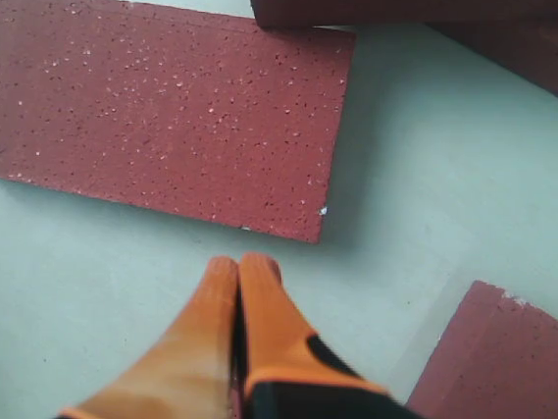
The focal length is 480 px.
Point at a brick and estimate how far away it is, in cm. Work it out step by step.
Location: (164, 109)
Edge pixels: (122, 202), (162, 6)
Size in the image = √((162 - 122)² + (202 - 6)²) = 200 px
Real size ≈ 11.5 cm
Depth = focal length · real size / size in the image = 480 · 11.5 / 200 = 27.6 cm
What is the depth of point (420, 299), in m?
0.290
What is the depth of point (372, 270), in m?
0.296
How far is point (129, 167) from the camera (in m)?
0.274
